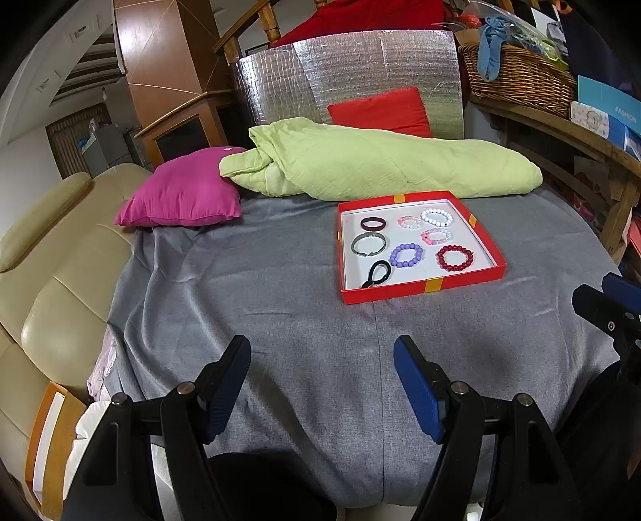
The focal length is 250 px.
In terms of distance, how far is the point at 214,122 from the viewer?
79.8 cm

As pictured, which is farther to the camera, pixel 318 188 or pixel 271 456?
pixel 318 188

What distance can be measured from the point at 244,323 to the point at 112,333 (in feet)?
1.185

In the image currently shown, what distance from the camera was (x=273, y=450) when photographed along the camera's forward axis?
238 millimetres

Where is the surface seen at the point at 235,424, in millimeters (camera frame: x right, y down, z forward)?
(-110, 196, 265)

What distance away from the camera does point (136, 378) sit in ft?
1.106

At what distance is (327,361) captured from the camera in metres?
0.304

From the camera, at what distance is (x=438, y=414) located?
2.57 inches

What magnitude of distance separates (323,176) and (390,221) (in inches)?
7.45

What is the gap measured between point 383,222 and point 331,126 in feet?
1.346

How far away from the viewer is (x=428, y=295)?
33.7cm

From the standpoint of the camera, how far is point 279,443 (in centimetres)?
24.1

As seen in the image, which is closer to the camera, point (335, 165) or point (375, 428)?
point (375, 428)

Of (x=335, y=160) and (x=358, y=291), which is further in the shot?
(x=335, y=160)

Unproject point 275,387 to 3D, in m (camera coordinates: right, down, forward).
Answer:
(-0.057, 0.145, 0.291)

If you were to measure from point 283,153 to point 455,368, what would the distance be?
0.565m

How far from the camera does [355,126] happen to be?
2.971ft

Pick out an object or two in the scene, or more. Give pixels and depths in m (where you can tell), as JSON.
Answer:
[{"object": "grey cloth", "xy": [248, 304], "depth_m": 0.411}, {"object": "green quilt", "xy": [381, 164], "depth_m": 0.510}, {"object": "grey bangle", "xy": [355, 244]}, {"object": "black hair tie", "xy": [387, 268]}, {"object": "cream sofa", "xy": [48, 280]}, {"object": "magenta cushion", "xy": [184, 192], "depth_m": 0.585}]
